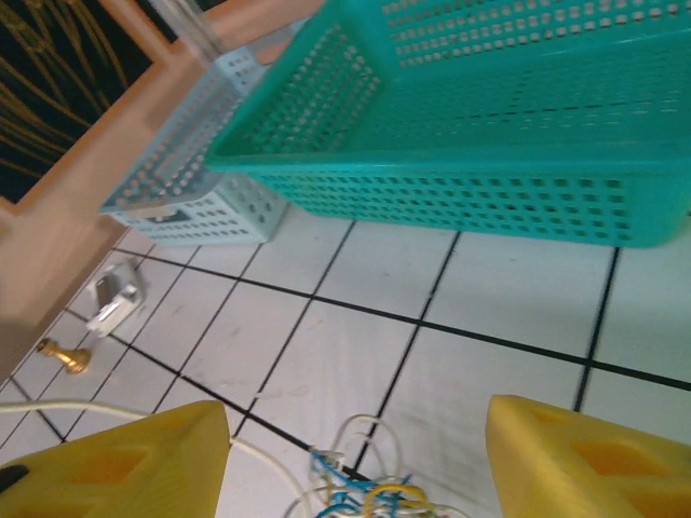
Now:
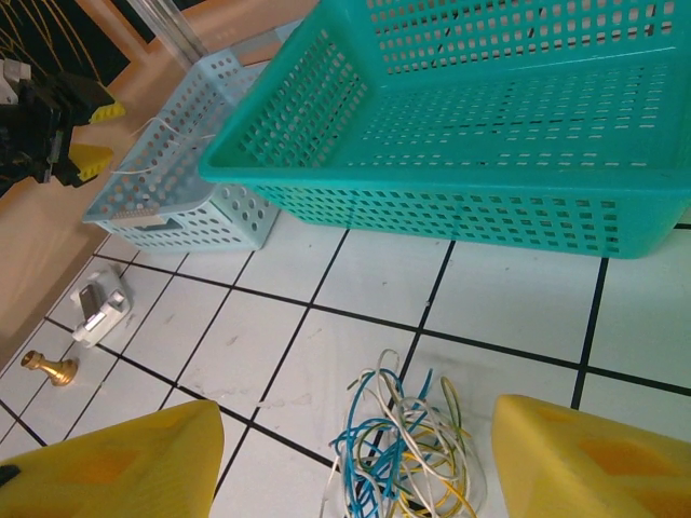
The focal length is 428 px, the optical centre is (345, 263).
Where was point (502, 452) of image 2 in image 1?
on the gripper
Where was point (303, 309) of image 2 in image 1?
[306, 300]
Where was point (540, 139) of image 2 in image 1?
[553, 127]
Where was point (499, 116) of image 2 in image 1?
[512, 104]
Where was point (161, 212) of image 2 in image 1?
[169, 202]
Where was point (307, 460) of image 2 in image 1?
[300, 452]
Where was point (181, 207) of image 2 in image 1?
[189, 198]
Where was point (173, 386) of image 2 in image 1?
[176, 376]
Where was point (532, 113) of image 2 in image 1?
[547, 101]
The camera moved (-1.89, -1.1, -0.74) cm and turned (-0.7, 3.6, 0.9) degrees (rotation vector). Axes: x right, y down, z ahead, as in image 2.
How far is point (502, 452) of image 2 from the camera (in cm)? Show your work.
Same point in image 1: it moves with the camera, so can't triangulate
Depth by eye ≈ 8.7 cm
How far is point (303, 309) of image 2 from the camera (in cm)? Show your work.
Same point in image 1: (306, 300)
Lens distortion: small
Without the rotation = (306, 300) rotated by (0.7, -3.6, -0.9) degrees = (279, 296)
Parallax in x = 279 − 303 = -24 px
Pixels from centre = 279 − 345 = -66 px
Depth = (focal length × move right − pixels from centre × move ahead) / parallax = (428 × (-1.89) − (-66) × (-0.74)) / (-24) = (-808.92 − 48.84) / (-24) = -857.76 / (-24) = 35.7 cm
